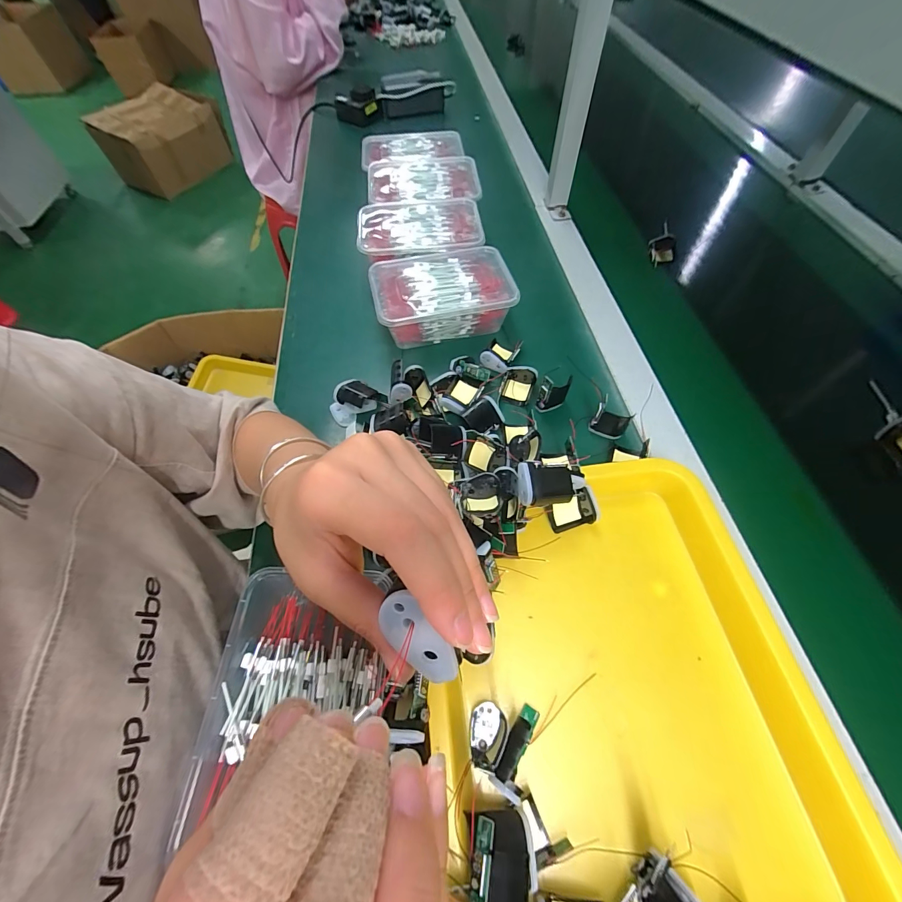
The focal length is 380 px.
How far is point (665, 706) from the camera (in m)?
0.26
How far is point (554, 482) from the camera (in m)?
0.32
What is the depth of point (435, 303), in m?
0.45
